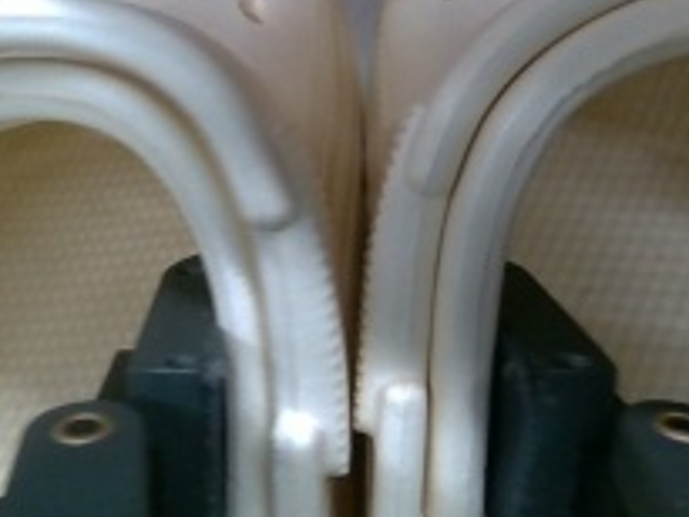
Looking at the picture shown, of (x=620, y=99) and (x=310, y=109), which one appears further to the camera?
(x=620, y=99)

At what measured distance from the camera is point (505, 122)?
77 mm

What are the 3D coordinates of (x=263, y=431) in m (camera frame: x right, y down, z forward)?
(-0.009, 0.019, 0.080)

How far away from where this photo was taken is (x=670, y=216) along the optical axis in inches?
5.71

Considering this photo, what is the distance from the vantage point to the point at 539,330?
84mm

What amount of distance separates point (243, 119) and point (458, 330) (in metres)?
0.033

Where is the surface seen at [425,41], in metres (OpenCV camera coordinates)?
(0.012, -0.033, 0.115)

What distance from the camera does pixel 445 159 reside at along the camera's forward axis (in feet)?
0.256

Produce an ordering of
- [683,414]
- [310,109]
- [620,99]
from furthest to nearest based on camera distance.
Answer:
[620,99] > [310,109] > [683,414]

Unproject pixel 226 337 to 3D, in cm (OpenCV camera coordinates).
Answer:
(-1.3, 0.9, 8.1)

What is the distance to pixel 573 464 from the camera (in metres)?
0.079

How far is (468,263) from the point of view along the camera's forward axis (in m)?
0.080

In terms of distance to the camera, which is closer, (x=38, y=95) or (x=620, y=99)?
(x=38, y=95)

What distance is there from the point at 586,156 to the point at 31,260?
12.6cm

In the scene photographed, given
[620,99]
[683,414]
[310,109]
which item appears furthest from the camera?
[620,99]

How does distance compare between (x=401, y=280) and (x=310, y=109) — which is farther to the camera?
(x=310, y=109)

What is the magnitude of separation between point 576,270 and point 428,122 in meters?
0.074

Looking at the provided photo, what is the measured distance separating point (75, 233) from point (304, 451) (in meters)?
0.112

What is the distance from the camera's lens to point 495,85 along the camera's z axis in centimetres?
7.7

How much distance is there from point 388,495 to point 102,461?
0.108 feet

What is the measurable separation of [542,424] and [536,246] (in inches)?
2.84

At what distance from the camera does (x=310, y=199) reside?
81mm

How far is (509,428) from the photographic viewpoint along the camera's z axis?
0.264 feet
